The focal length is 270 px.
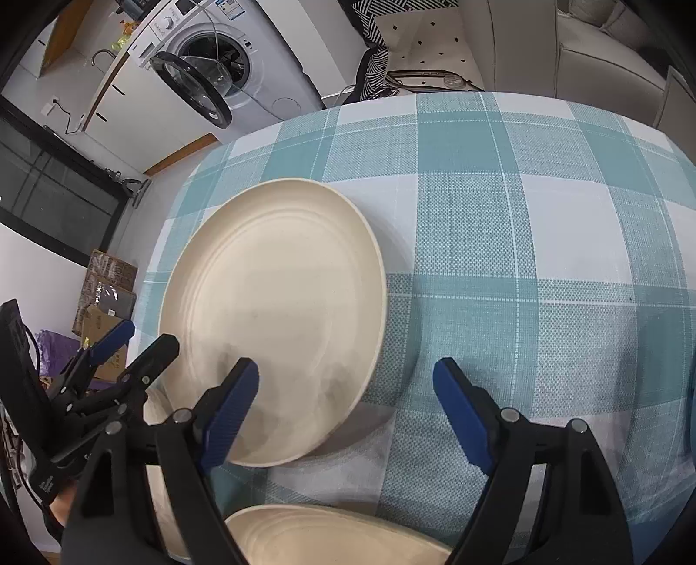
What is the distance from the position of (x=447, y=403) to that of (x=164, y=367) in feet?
0.555

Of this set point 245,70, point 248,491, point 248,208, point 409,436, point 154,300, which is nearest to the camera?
point 409,436

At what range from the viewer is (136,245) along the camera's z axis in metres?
1.370

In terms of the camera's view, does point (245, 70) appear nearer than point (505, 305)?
No

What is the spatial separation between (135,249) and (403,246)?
1889 millimetres

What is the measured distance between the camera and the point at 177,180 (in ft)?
4.554

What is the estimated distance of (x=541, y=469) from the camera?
0.087 m

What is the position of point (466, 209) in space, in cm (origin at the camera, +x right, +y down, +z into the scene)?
(7.5, -4.9, 14.9)

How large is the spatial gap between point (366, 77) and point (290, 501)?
132.5 centimetres

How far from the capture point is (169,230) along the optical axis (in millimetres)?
287

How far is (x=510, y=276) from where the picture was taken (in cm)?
12.8

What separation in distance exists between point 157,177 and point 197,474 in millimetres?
2373

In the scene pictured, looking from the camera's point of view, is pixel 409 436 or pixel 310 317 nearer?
pixel 409 436

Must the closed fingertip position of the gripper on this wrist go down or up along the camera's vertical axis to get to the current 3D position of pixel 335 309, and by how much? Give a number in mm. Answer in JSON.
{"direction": "up", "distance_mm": 24}

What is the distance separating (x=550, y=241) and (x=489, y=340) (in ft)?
0.234

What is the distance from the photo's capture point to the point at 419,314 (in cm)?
14.2

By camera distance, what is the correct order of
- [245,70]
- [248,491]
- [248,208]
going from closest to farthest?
[248,491]
[248,208]
[245,70]

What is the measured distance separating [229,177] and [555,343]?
12.91 inches

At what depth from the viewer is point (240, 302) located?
19.0 cm

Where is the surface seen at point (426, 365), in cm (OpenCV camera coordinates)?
(4.2, 4.1, 13.2)

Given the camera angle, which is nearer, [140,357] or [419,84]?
[140,357]

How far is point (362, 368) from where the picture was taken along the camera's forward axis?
5.06 inches

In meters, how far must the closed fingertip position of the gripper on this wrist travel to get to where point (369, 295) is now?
0.038

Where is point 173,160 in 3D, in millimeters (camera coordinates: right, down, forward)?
(-1272, -948, 1507)

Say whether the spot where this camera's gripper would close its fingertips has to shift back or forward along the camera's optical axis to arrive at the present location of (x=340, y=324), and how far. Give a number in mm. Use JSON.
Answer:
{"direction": "forward", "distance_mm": 24}

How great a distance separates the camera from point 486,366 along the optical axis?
12.0 centimetres

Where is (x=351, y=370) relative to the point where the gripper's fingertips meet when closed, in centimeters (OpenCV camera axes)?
(0.2, 0.7, 0.8)
